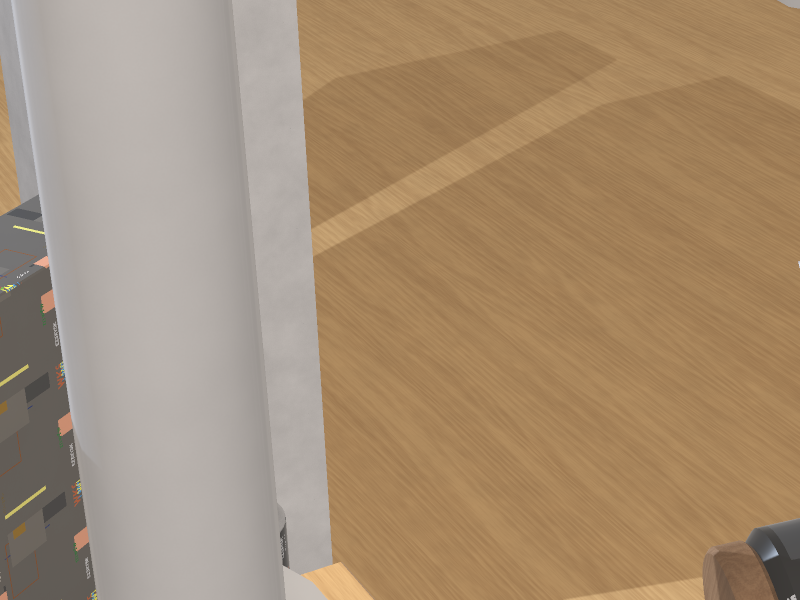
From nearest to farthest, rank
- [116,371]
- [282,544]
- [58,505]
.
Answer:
1. [116,371]
2. [58,505]
3. [282,544]

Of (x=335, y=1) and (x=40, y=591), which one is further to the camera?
(x=335, y=1)

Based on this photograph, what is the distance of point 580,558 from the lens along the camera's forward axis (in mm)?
2250

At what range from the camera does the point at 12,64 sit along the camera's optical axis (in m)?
2.379

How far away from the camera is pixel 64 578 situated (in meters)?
0.914

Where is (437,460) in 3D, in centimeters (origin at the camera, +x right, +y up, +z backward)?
(4.9, -20.9, -246.0)

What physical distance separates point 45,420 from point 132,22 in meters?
0.265

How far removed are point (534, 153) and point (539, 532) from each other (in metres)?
1.210

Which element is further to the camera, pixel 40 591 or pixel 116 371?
pixel 40 591

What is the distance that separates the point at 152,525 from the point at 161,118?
176mm

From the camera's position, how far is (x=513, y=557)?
2.257 m

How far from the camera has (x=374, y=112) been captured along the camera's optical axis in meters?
3.591

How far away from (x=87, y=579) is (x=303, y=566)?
1189mm

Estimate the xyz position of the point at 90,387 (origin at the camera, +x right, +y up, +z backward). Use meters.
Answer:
(-0.123, -0.035, -0.749)

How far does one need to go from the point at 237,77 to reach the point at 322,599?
274 millimetres

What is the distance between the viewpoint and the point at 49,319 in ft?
2.834

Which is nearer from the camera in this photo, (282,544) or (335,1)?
(282,544)

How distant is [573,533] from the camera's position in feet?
7.537

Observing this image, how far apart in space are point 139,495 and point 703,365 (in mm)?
1971

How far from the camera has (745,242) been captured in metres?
3.015

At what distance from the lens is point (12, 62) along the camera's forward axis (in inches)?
93.58

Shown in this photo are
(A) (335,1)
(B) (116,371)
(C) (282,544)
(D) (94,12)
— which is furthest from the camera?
(A) (335,1)

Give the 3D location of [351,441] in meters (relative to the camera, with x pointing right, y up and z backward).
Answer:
(-0.065, -0.188, -2.511)
